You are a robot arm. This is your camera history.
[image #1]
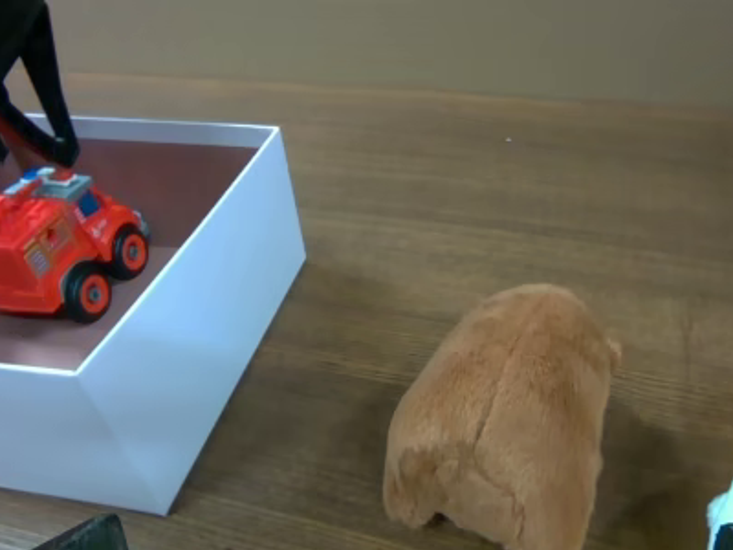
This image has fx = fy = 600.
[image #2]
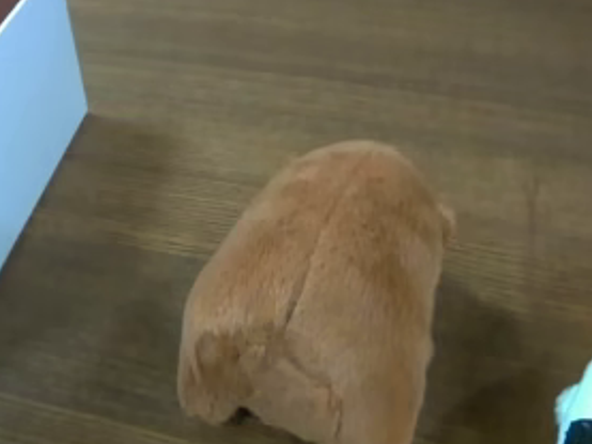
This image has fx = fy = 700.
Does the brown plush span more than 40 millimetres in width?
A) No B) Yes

B) Yes

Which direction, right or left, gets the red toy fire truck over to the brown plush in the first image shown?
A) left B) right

B) right

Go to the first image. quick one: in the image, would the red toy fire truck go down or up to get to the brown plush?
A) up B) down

B) down

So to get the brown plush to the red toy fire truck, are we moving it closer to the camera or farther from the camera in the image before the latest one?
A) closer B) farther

B) farther

